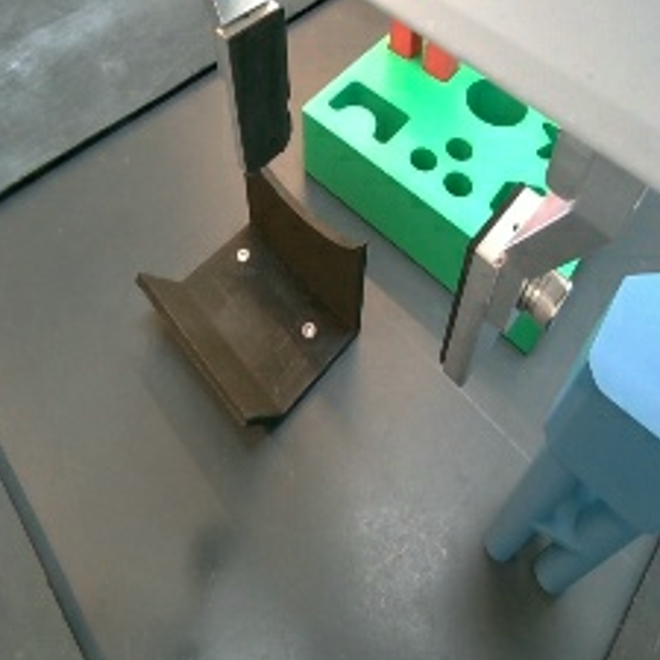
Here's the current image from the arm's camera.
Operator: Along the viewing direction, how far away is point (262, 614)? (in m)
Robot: 0.259 m.
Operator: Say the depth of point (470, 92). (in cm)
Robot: 40.5 cm.
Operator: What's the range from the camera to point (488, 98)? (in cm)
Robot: 41.5 cm.
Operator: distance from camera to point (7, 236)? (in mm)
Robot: 380 mm.
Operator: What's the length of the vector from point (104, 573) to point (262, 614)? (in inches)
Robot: 3.8 in.
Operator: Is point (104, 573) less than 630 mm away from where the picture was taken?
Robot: Yes.
